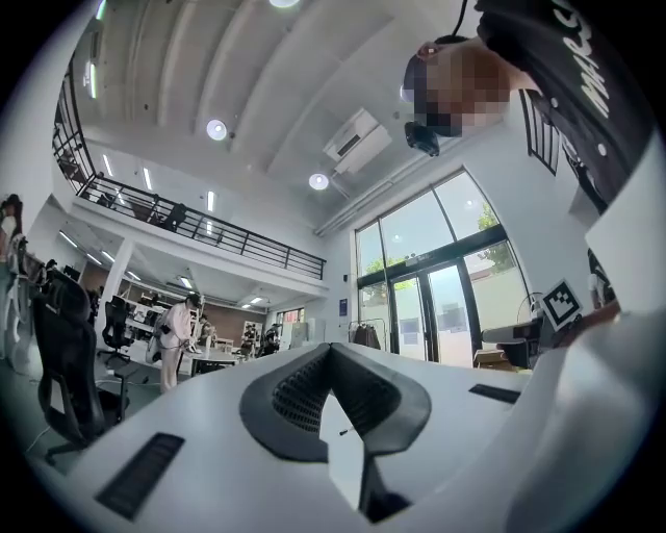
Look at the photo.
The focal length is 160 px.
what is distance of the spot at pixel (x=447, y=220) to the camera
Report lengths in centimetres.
~276.9 centimetres
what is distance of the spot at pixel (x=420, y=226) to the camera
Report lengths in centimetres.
~331.6 centimetres
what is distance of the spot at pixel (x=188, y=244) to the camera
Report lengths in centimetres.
~277.8 centimetres
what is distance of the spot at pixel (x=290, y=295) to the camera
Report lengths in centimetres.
~559.1 centimetres
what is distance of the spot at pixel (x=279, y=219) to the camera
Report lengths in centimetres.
~490.1 centimetres
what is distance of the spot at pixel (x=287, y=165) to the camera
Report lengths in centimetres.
~449.4 centimetres
